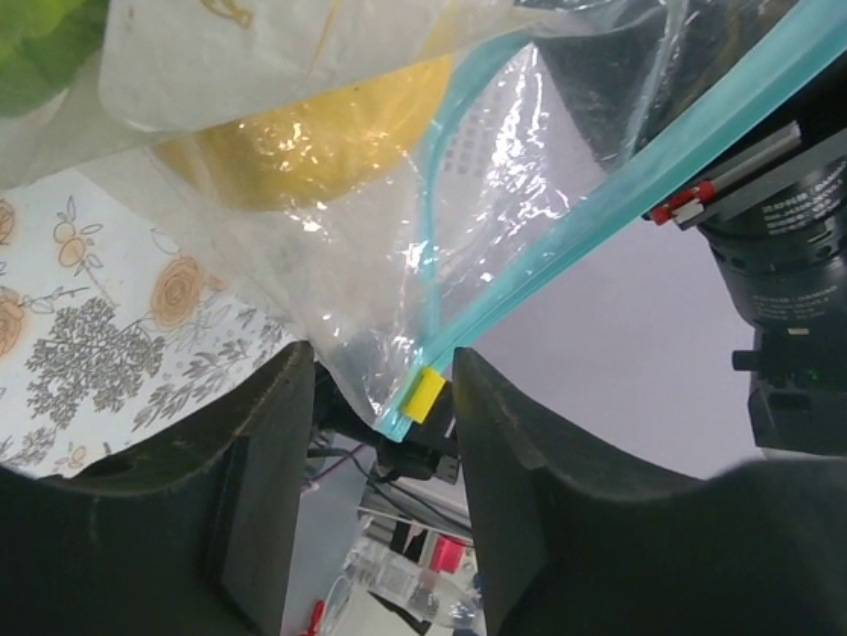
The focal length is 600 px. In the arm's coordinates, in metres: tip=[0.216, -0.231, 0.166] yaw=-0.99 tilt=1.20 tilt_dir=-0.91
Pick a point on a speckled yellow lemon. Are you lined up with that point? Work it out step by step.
Speckled yellow lemon: pixel (254, 174)
Spot straight below the gripper: (368, 353)
Gap right in the image ≈ 0.002 m
Gap up in the image ≈ 0.047 m
Image right, in the arm's axes = (cos(yaw), sin(yaw)) = (cos(-0.99), sin(-0.99)) = (0.549, -0.836)
Image up, in the arm's axes = (-sin(yaw), cos(yaw)) = (0.836, 0.549)
Move = gap right × image right + gap up × image up = 0.002 × (0.549, -0.836) + 0.047 × (0.836, 0.549) = (0.040, 0.024) m
New position = tip + move = (0.216, -0.231) + (0.040, 0.024) = (0.256, -0.207) m
Length of the move = √(0.040² + 0.024²) = 0.047 m
Lined up (within 0.02 m)? 0.047 ≥ 0.02, so no
